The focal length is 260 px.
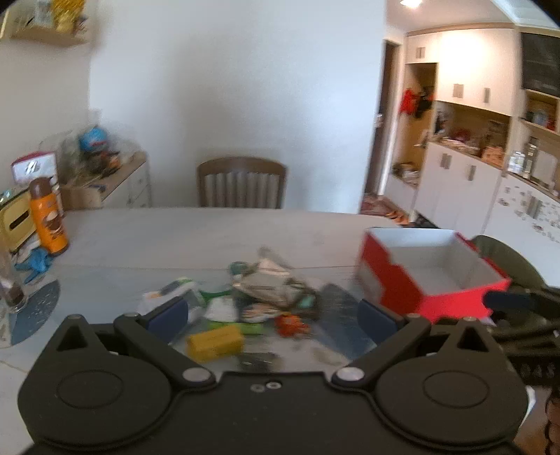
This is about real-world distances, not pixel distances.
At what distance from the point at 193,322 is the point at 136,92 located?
126.0 centimetres

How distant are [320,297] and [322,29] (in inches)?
53.77

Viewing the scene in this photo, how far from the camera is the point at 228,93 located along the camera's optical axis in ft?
3.837

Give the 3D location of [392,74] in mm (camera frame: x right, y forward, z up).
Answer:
(1466, 2559, 2051)

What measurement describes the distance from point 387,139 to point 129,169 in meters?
2.933

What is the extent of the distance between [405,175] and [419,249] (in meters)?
2.599

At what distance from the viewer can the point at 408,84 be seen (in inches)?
98.85

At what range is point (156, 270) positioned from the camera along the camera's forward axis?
0.496 meters

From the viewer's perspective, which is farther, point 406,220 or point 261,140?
point 406,220

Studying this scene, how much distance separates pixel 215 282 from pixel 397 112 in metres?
3.162

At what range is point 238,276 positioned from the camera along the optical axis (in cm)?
42.8

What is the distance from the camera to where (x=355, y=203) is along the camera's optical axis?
1.615 meters

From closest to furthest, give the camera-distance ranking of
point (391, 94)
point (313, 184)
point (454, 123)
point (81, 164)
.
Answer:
point (81, 164), point (313, 184), point (454, 123), point (391, 94)

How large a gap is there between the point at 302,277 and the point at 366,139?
120.7 centimetres

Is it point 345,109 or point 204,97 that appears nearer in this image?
point 204,97

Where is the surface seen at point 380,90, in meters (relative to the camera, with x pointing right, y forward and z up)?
(1.308, 2.695, 1.842)

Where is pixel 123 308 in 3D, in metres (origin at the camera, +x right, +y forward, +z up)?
(-0.268, 0.393, -0.123)

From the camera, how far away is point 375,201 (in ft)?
10.318

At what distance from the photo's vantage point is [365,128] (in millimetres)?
1374

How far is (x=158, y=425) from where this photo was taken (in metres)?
0.040

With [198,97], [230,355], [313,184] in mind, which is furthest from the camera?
[313,184]

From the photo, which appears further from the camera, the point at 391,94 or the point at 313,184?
the point at 391,94

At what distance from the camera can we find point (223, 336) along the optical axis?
0.339m
